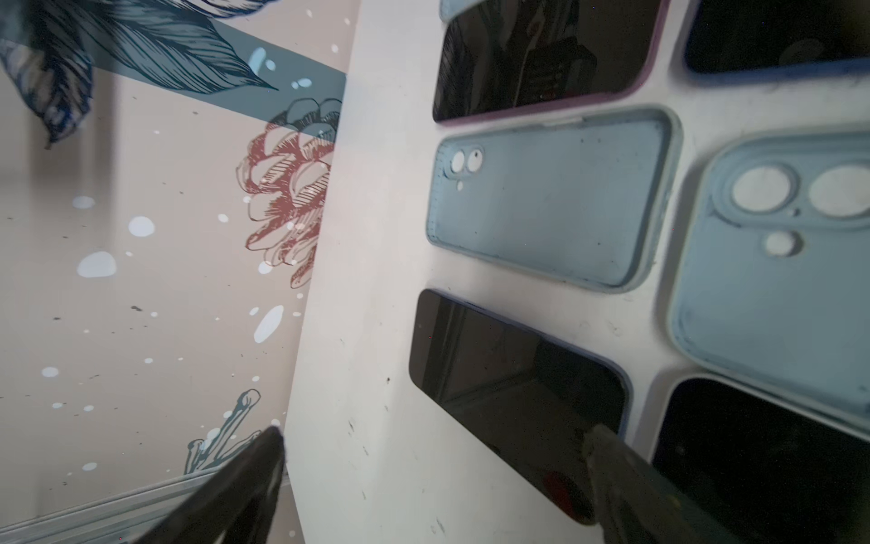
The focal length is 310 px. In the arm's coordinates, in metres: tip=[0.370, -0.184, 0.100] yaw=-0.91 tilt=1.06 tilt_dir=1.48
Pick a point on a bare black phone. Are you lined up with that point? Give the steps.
Bare black phone: at (512, 391)
Going straight down, the gripper lands at: (571, 397)
Gap right in the image ≈ -0.034 m
Gap up in the image ≈ -0.003 m
Image right, in the arm's axes = (cos(yaw), sin(yaw)) = (cos(-0.91), sin(-0.91)) = (0.614, -0.790)
Image up, in the arm's axes = (-sin(yaw), cos(yaw)) = (0.790, 0.614)
Move = gap right · image right + gap up · image up = -0.034 · (0.614, -0.790) + (-0.003) · (0.790, 0.614) = (-0.023, 0.025) m
Goal = tip + move = (0.370, -0.184) + (-0.023, 0.025) = (0.347, -0.159) m
Length of the move = √((-0.023)² + 0.025²) = 0.034 m
Lined up (within 0.02 m)? 0.034 ≥ 0.02, so no
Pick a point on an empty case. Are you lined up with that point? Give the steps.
Empty case: at (550, 202)
Going straight down, the gripper lands at: (571, 397)
Gap right in the image ≈ -0.005 m
Gap up in the image ≈ 0.093 m
Image right, in the arm's axes = (cos(yaw), sin(yaw)) = (cos(-0.91), sin(-0.91)) = (0.614, -0.790)
Image up, in the arm's axes = (-sin(yaw), cos(yaw)) = (0.790, 0.614)
Move = gap right · image right + gap up · image up = -0.005 · (0.614, -0.790) + 0.093 · (0.790, 0.614) = (0.070, 0.061) m
Goal = tip + move = (0.370, -0.184) + (0.070, 0.061) = (0.440, -0.123) m
Length of the move = √(0.070² + 0.061²) = 0.093 m
Lined up (within 0.02 m)? 0.093 ≥ 0.02, so no
